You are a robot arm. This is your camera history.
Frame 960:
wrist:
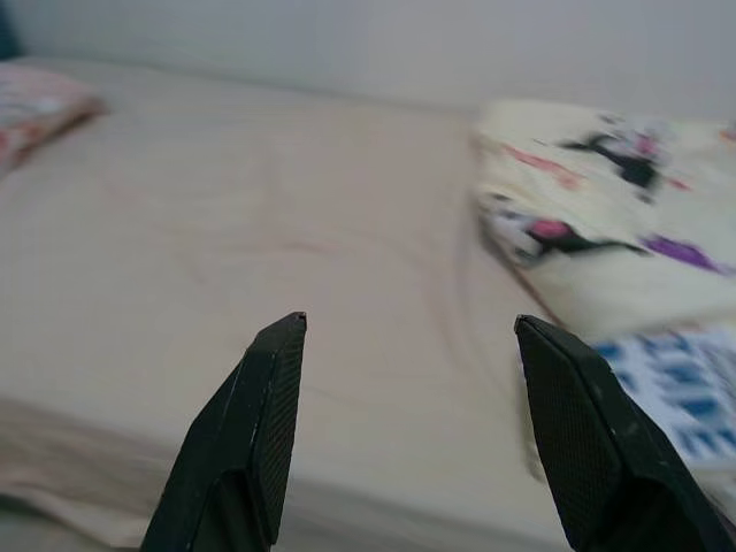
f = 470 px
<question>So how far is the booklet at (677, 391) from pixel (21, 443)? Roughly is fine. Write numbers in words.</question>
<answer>Sixty-six centimetres</answer>
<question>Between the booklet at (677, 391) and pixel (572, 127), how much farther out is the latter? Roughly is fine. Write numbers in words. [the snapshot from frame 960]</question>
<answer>Forty-two centimetres</answer>
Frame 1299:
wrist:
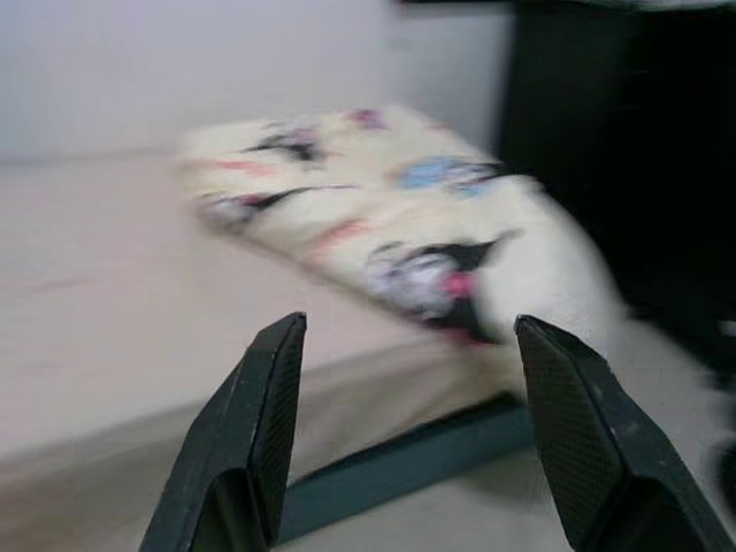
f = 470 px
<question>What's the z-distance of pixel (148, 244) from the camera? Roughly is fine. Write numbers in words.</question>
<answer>Eighty-one centimetres</answer>
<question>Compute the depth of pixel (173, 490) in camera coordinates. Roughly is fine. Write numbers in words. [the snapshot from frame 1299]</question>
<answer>Six centimetres</answer>
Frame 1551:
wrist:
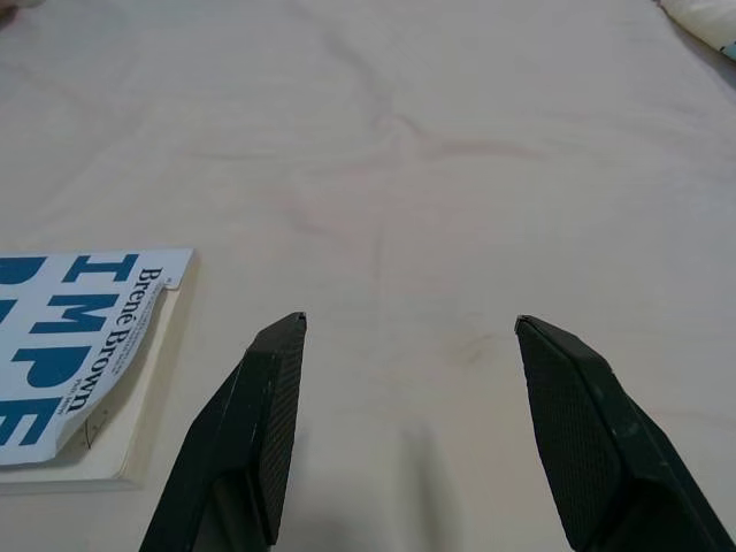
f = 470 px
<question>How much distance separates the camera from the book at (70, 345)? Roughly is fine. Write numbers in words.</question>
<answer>Twenty-four centimetres</answer>
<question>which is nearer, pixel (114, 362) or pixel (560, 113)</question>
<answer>Pixel (114, 362)</answer>
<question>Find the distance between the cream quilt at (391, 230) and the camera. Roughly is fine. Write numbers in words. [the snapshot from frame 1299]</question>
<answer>Sixty-nine centimetres</answer>
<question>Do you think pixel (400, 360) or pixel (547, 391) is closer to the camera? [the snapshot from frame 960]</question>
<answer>Pixel (547, 391)</answer>
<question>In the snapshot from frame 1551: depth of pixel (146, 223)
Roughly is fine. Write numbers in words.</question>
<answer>Thirty-one centimetres</answer>
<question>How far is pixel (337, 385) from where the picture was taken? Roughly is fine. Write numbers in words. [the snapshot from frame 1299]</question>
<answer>Fifty-nine centimetres</answer>
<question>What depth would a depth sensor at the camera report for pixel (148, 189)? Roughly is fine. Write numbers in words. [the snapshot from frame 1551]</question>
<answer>Thirty-three centimetres</answer>
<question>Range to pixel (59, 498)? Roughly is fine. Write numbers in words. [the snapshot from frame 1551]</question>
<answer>Twenty centimetres</answer>
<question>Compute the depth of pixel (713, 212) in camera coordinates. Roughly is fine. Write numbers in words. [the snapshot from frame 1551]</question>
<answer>Twenty-nine centimetres</answer>
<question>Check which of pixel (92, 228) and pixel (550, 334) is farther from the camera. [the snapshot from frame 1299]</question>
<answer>Pixel (92, 228)</answer>
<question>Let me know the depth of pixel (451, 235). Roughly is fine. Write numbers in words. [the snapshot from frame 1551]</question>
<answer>Twenty-nine centimetres</answer>
